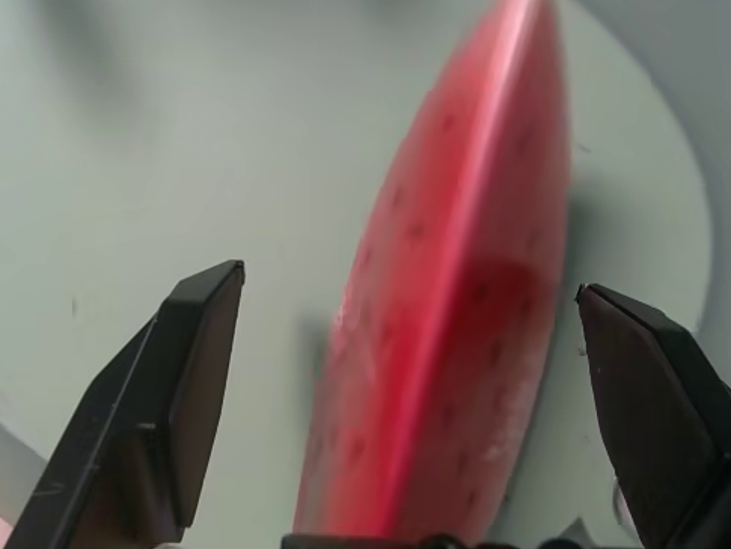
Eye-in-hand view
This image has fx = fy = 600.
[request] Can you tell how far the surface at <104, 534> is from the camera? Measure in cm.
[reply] About 7.5 cm from the camera.
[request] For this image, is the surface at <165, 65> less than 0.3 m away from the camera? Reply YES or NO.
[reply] YES
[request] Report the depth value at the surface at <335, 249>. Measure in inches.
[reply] Approximately 6.3 in.
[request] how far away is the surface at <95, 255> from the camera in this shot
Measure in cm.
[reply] 17.5 cm or so.
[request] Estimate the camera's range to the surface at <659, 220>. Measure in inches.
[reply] Its depth is about 5.7 in.
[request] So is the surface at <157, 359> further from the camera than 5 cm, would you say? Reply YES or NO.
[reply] YES
